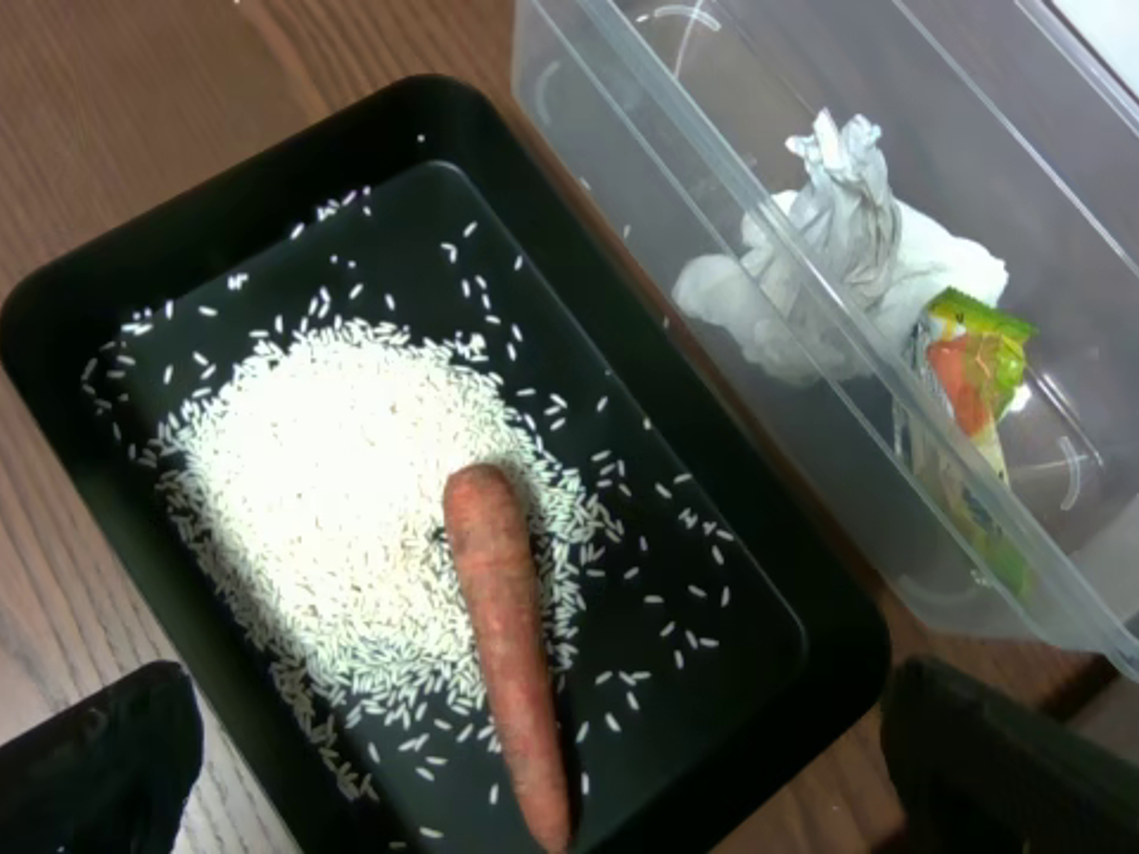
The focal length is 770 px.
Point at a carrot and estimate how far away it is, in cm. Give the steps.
Position in the image: (485, 518)
Edge pixels: (482, 667), (542, 652)
Apparent size = √((542 - 482)² + (667 - 652)²) = 62 px
True size ≈ 2.0 cm
Distance from the camera = focal length · true size / apparent size = 770 · 2.0 / 62 = 24.8 cm
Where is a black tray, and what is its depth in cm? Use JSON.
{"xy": [743, 712], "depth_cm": 27.7}
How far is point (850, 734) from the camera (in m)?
0.282
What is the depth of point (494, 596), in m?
0.254
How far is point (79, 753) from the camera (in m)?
0.072
